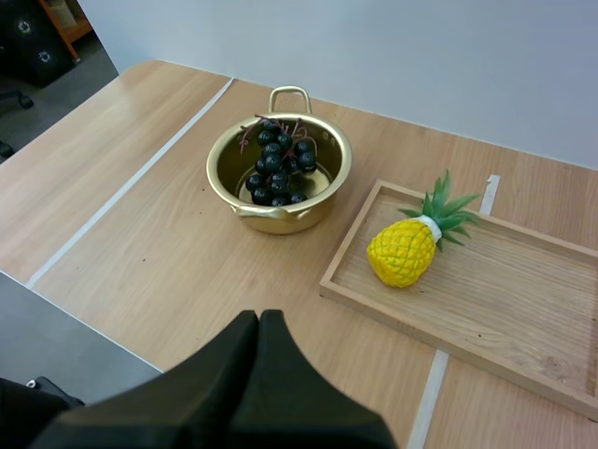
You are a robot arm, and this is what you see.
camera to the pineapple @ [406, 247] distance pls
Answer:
Around 337 millimetres.
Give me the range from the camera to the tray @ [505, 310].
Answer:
Around 354 millimetres.
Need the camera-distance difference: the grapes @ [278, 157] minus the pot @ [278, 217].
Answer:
Around 68 millimetres.
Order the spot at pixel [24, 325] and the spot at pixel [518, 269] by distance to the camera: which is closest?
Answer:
The spot at pixel [518, 269].
